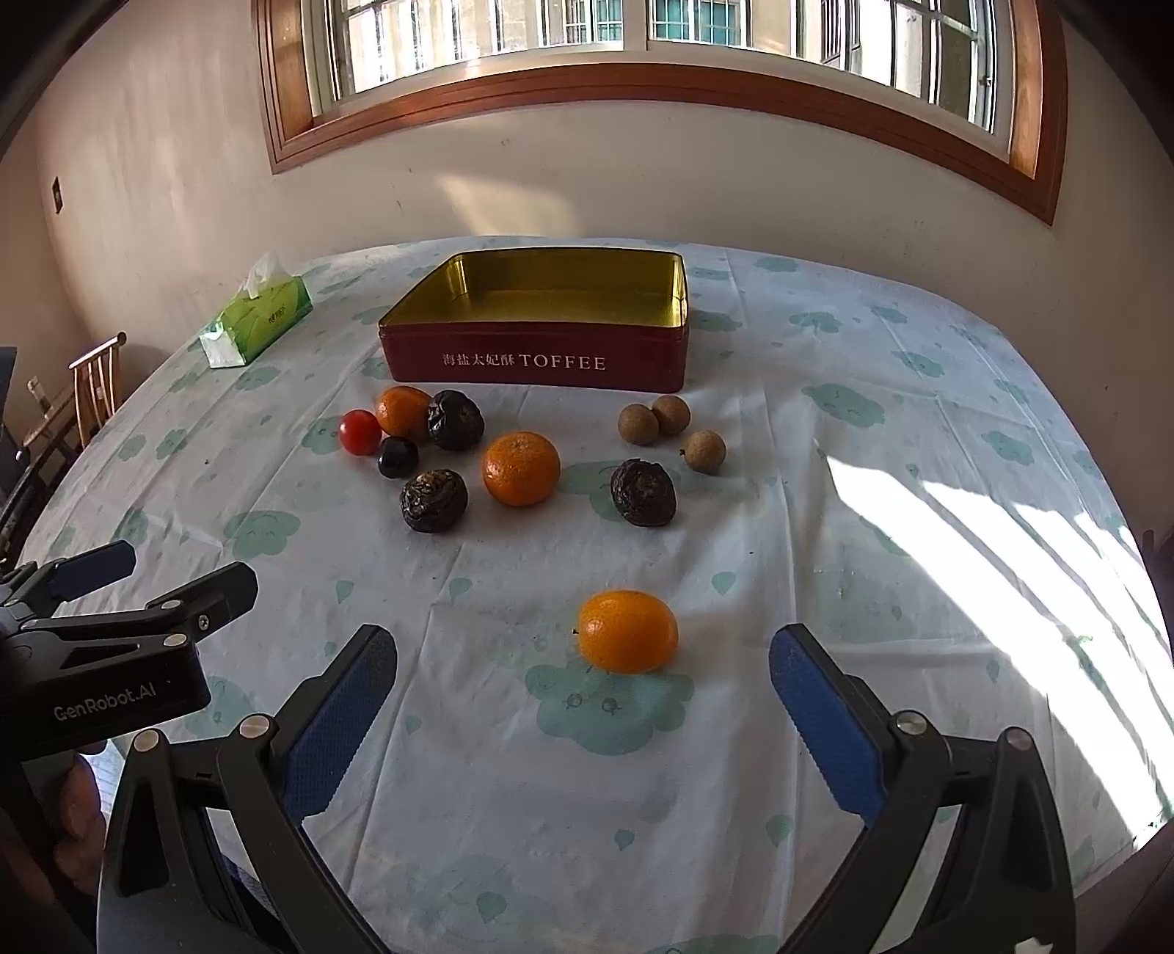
Question: With the origin at the dark fruit at [642, 492] and x increasing to the left in the image, is the red tomato at [360, 435]'s x coordinate positive or negative?
Answer: positive

Question: If the robot turns its camera a little to the left, does the red tomato at [360, 435] move toward the middle of the view?
Answer: yes

